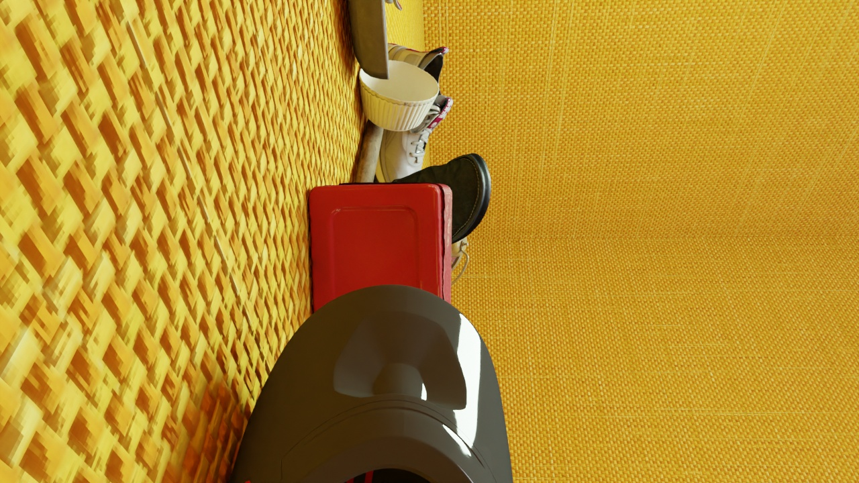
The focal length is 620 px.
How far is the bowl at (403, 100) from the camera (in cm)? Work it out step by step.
Opposite edges: (360, 92), (438, 92)
Actual size across the line of sight ~ 11.4 cm
Size in pixels = 438 - 360 = 78 px
Depth = focal length * actual size / size in pixels = 620 * 11.4 / 78 = 90.6 cm
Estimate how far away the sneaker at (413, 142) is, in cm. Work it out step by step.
Opposite edges: (404, 46), (390, 182)
Actual size across the line of sight ~ 21.9 cm
Size in pixels = sqrt((404 - 390)**2 + (182 - 46)**2) = 137 px
Depth = focal length * actual size / size in pixels = 620 * 21.9 / 137 = 99.1 cm
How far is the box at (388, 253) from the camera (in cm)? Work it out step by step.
Opposite edges: (310, 249), (451, 249)
Actual size across the line of sight ~ 13.8 cm
Size in pixels = 451 - 310 = 141 px
Depth = focal length * actual size / size in pixels = 620 * 13.8 / 141 = 60.7 cm
